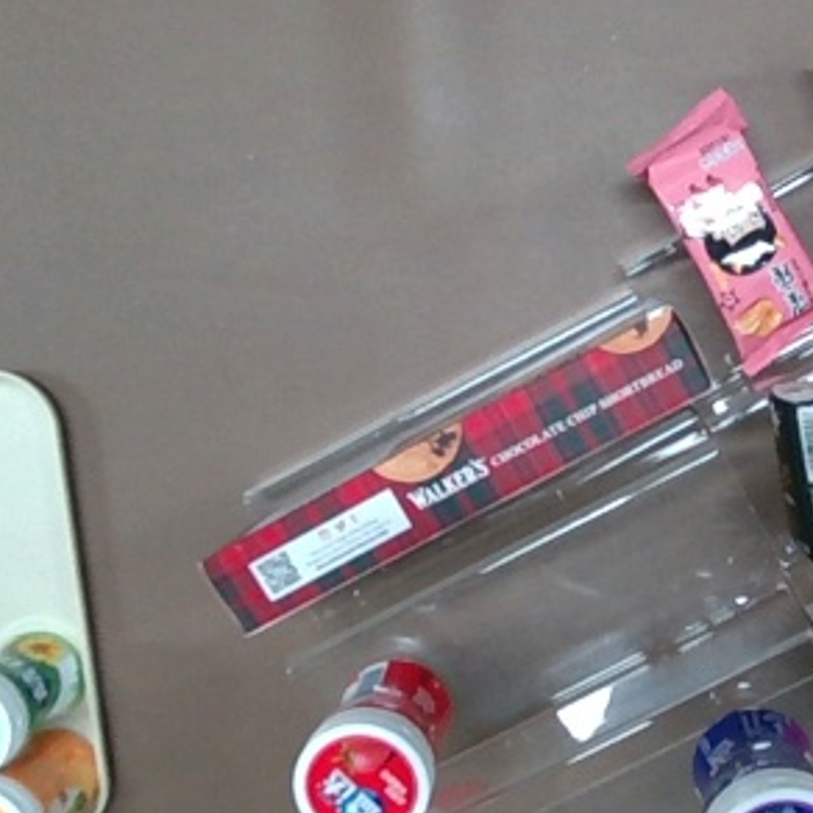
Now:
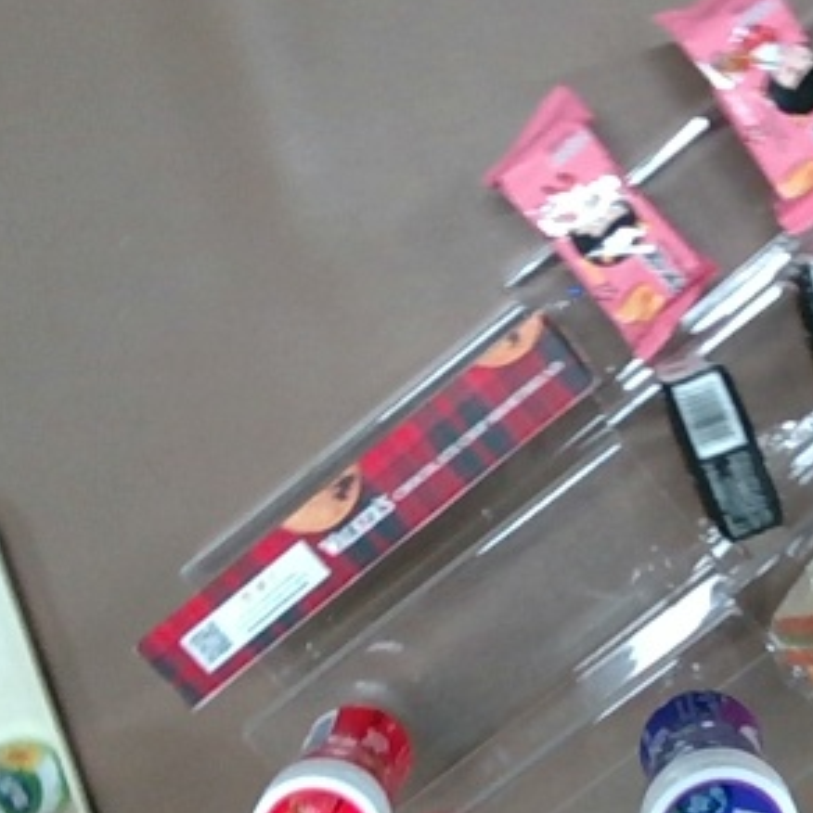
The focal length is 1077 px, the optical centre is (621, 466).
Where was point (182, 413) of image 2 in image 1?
[273, 338]
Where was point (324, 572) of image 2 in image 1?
[406, 523]
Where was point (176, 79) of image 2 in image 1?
[335, 7]
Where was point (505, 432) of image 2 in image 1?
[614, 419]
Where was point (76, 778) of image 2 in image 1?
[93, 681]
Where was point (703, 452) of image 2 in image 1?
[812, 476]
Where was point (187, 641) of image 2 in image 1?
[256, 567]
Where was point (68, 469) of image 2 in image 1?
[147, 372]
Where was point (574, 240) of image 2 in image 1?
[709, 244]
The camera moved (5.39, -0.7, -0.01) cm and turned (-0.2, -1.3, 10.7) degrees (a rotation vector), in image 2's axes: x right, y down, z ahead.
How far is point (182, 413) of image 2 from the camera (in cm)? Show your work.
In image 1: (273, 338)
Lens distortion: small
Corrected for the turn = (273, 338) rotated by (0.2, 1.3, -10.7) degrees = (282, 399)
Shift in x = 282 − 182 = 100 px
Pixels from centre = 282 − 621 = -339 px
Depth = (focal length × move right − pixels from centre × move ahead) ÷ shift = (1077 × 5.39 − (-339) × (-0.01)) ÷ 100 = (5805.03 − 3.39) ÷ 100 = 5801.64 ÷ 100 = 58.0 cm
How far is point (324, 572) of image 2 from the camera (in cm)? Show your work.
In image 1: (406, 523)
Lens distortion: small
Corrected for the turn = (406, 523) rotated by (0.2, 1.3, -10.7) degrees = (445, 556)
Shift in x = 445 − 324 = 121 px
Pixels from centre = 445 − 621 = -176 px
Depth = (focal length × move right − pixels from centre × move ahead) ÷ shift = (1077 × 5.39 − (-176) × (-0.01)) ÷ 121 = (5805.03 − 1.76) ÷ 121 = 5803.27 ÷ 121 = 48.0 cm
